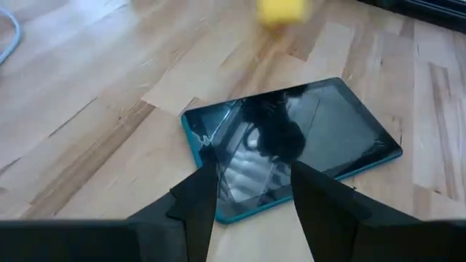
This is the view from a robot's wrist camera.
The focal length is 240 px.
Q1. To move the tablet away from the middle of the image, do I slide it left or right?
A1. right

Q2. If arms enter from the left and right edges of the photo and the nearer arm always does the grasp, should the right arm take the tablet?
A2. yes

